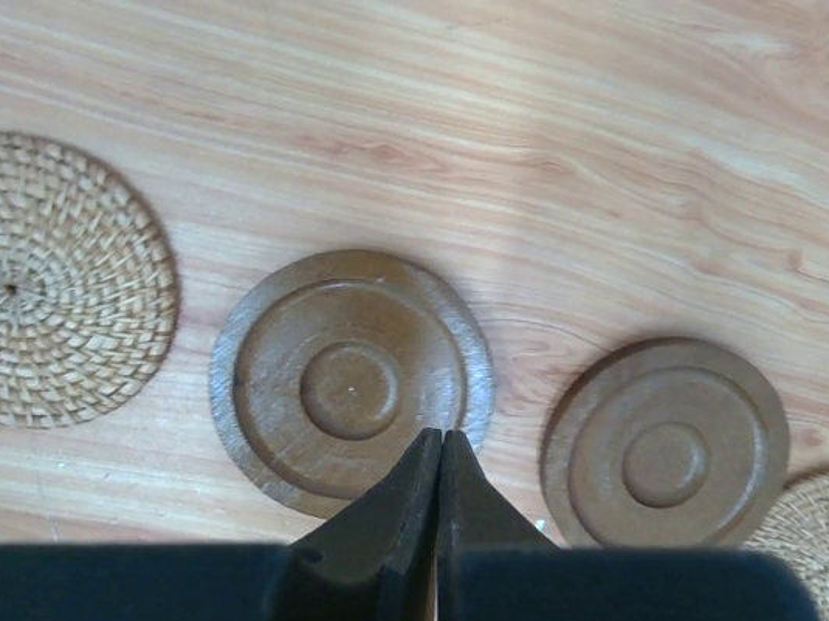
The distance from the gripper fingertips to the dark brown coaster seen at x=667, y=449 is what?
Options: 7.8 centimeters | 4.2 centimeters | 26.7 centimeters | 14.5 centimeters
14.5 centimeters
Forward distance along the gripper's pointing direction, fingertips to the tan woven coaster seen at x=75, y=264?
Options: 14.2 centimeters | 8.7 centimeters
8.7 centimeters
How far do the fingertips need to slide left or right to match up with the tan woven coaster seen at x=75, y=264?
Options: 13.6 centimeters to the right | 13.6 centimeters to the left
13.6 centimeters to the left
